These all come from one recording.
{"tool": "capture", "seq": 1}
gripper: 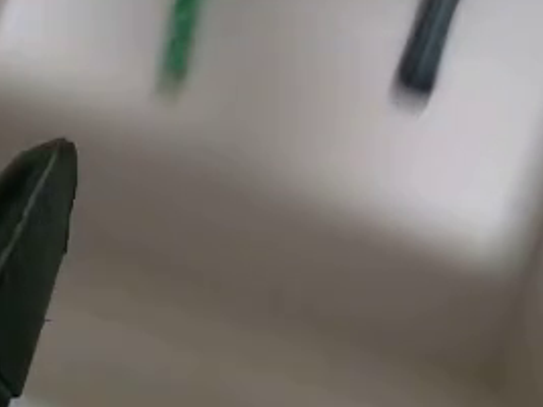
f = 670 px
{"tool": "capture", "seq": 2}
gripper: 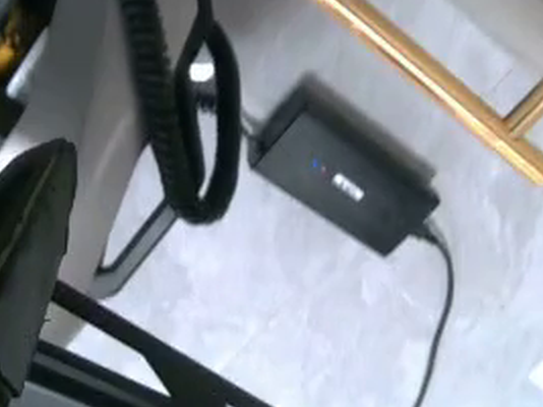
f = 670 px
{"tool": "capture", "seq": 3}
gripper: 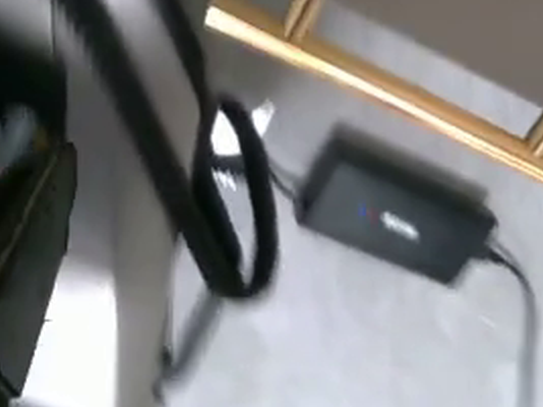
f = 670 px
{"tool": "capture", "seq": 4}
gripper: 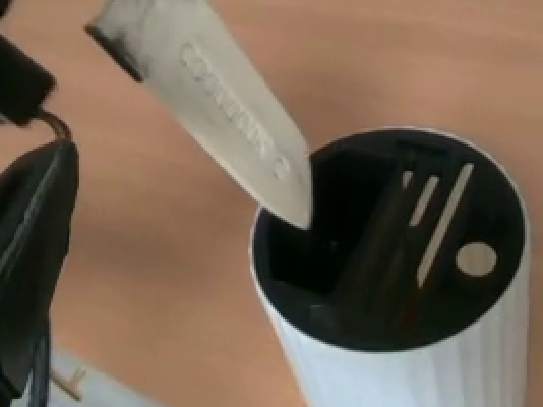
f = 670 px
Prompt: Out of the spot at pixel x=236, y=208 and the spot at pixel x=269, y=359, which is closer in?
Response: The spot at pixel x=269, y=359 is the nearer one.

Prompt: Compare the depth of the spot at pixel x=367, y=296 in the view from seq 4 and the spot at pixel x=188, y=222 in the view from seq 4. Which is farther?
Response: The spot at pixel x=188, y=222 in the view from seq 4 sits farther back.

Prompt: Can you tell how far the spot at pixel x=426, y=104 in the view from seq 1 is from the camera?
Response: Around 0.387 m.

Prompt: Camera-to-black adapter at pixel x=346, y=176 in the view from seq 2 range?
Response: Maybe 0.784 m.

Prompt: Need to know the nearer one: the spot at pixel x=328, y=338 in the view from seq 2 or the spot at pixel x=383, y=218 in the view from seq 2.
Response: Closer: the spot at pixel x=383, y=218 in the view from seq 2

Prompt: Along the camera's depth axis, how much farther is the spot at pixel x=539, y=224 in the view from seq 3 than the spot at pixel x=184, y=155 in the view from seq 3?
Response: The gap is 0.348 m.

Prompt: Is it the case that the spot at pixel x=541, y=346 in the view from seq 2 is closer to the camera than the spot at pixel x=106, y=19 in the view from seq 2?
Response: no

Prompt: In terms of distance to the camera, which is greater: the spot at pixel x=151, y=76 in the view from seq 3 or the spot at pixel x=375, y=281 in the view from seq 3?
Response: That's the spot at pixel x=375, y=281 in the view from seq 3.

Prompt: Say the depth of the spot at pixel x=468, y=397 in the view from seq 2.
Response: It's 1.052 m away.

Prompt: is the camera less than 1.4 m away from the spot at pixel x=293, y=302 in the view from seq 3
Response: yes

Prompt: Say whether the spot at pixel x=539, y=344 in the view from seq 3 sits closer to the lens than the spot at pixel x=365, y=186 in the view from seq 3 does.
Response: no

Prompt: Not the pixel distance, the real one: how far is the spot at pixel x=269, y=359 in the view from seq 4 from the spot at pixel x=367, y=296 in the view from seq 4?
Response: That's roughly 0.230 m.

